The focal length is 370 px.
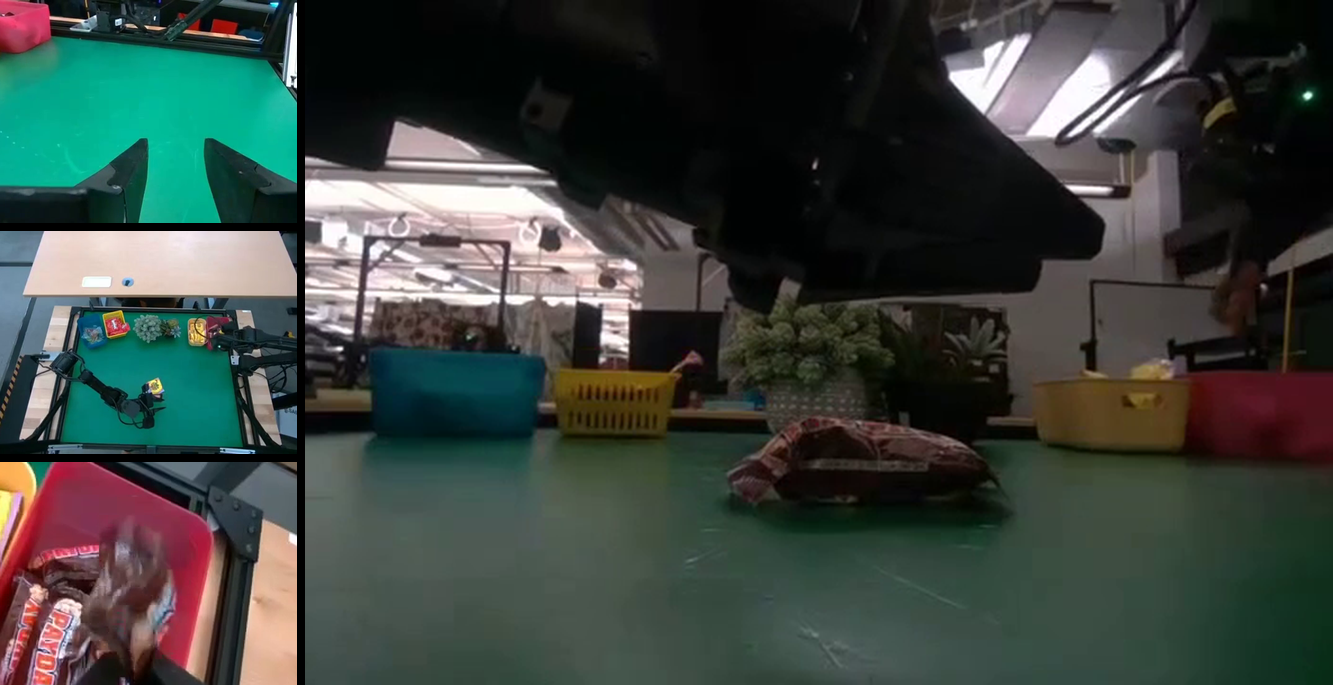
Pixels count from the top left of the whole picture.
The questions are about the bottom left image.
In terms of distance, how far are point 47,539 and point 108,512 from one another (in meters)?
0.054

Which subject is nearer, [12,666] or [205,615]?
[12,666]

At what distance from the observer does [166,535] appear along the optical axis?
298 millimetres

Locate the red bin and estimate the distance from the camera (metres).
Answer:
[184, 531], 0.290 metres

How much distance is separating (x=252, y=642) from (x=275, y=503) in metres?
1.506

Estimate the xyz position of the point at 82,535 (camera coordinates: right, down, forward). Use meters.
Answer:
(-0.057, -0.032, 0.310)

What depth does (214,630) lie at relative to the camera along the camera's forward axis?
0.335 meters

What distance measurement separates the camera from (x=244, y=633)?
1.088 feet

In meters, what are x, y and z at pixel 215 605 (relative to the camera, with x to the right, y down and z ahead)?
(0.060, 0.030, 0.347)

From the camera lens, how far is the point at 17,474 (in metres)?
0.249

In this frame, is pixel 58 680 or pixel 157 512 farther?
pixel 157 512

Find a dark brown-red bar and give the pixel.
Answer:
[133, 587]

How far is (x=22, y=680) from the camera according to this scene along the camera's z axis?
0.684 ft

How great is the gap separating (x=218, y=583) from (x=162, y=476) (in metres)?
0.114

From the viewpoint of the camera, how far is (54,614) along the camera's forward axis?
220mm

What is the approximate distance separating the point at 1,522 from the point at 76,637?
0.100 m

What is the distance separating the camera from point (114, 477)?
0.263 m

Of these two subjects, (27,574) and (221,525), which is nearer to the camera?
(27,574)

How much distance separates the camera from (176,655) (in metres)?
0.241
